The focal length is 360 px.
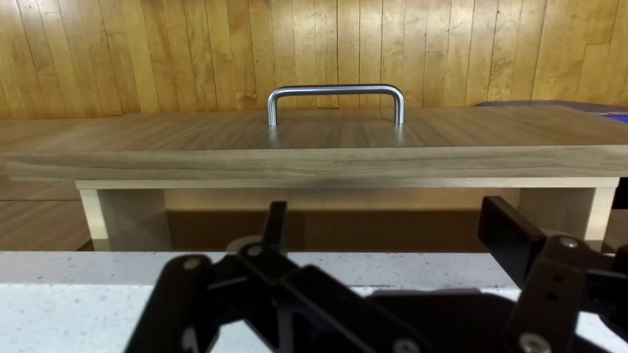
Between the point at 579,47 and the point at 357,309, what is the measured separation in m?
1.123

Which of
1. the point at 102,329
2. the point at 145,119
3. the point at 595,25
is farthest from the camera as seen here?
the point at 595,25

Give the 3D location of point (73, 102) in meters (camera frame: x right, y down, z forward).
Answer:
(-0.690, -0.210, 1.025)

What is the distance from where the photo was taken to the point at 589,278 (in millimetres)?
111

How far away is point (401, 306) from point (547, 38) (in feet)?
3.501

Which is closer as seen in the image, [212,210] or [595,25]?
[212,210]

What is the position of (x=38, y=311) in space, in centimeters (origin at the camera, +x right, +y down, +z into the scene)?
(-16.0, 7.8, 20.8)

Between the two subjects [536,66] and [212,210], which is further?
[536,66]

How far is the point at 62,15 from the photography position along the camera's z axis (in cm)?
95.8

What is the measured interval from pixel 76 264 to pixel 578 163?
1.029 feet

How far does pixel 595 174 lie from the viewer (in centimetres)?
22.3

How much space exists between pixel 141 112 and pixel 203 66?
0.225 meters

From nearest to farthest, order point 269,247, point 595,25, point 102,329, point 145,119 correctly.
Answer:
point 269,247 < point 102,329 < point 145,119 < point 595,25

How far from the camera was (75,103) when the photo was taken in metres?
1.025

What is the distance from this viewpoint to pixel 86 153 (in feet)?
0.726

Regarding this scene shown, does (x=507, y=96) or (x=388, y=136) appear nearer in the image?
(x=388, y=136)

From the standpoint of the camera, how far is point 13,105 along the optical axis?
1042 mm

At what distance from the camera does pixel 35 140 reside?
0.701 m

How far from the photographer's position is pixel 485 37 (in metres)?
0.920

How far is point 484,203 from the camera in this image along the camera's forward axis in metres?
0.158

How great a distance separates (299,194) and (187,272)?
9.64 inches

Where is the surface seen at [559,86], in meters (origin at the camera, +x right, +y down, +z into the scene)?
(0.643, -0.240, 0.953)

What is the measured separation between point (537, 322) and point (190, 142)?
21.3 centimetres
